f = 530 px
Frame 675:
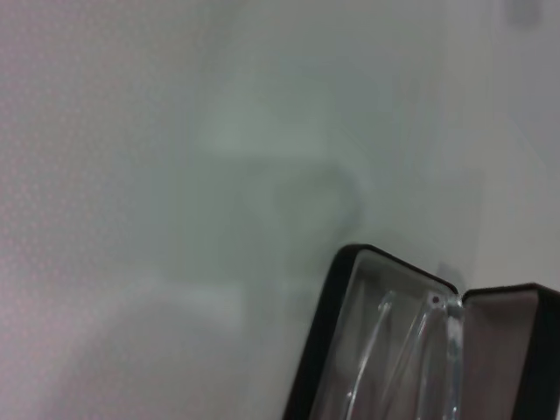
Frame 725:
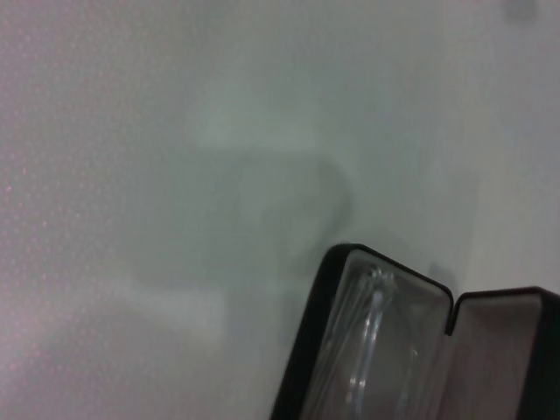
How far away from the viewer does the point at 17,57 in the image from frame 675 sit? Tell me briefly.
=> The camera is 16.4 cm from the point at 17,57 in the image from frame 675.
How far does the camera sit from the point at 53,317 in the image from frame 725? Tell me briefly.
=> Looks like 15.6 cm.
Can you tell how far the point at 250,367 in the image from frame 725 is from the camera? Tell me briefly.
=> I'd say 19.3 cm.
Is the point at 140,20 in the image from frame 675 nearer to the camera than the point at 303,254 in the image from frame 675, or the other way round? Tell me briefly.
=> the point at 140,20 in the image from frame 675
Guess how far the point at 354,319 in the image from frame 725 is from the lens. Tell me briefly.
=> 20.8 cm, roughly.
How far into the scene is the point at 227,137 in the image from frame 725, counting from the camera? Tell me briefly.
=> Close to 18.7 cm.
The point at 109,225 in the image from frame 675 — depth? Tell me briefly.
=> Close to 17.7 cm.
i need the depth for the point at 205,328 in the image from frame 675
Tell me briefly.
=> It's 19.4 cm away.
